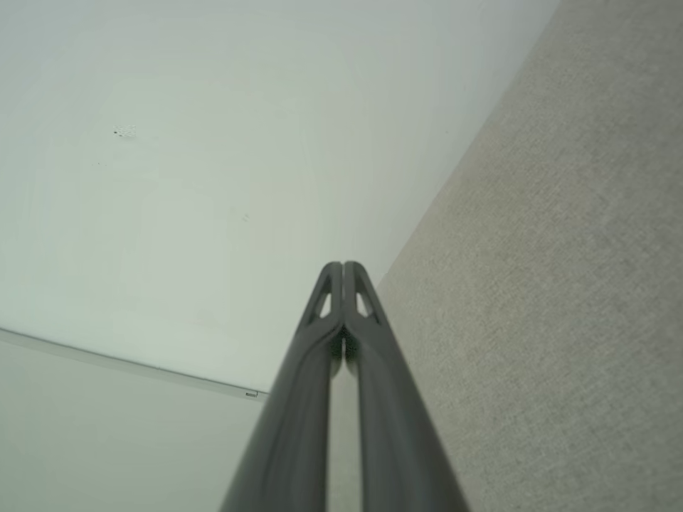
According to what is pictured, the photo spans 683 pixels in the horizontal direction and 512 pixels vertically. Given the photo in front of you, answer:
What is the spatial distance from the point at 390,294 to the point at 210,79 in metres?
0.40

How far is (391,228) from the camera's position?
0.69 meters

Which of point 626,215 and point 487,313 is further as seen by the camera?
point 487,313

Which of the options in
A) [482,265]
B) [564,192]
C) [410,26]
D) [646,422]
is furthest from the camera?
[410,26]

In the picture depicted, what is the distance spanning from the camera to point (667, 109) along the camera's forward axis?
0.17 m

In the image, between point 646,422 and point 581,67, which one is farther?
point 581,67

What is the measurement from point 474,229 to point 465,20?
1.196 feet

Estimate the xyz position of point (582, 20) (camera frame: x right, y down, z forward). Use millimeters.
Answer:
(190, -186, 261)

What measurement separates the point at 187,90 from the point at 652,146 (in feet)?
1.79

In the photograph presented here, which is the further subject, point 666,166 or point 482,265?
point 482,265

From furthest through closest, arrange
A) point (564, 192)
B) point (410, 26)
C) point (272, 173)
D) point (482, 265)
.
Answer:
point (272, 173), point (410, 26), point (482, 265), point (564, 192)

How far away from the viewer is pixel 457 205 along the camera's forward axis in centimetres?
36.0

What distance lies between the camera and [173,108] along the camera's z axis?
518 millimetres

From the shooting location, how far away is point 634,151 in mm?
182

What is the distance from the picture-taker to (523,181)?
26.5 centimetres

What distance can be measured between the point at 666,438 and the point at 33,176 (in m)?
0.85

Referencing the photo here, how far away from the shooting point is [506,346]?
8.91 inches

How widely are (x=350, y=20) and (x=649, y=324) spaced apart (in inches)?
20.44

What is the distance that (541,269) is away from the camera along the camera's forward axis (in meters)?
0.22

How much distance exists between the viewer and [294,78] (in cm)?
52.9

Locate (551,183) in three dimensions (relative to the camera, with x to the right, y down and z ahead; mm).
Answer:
(143, -50, 234)

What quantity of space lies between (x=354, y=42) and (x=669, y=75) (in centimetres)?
42.9

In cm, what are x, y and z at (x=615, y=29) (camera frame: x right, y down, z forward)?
(18.5, -15.3, 22.2)
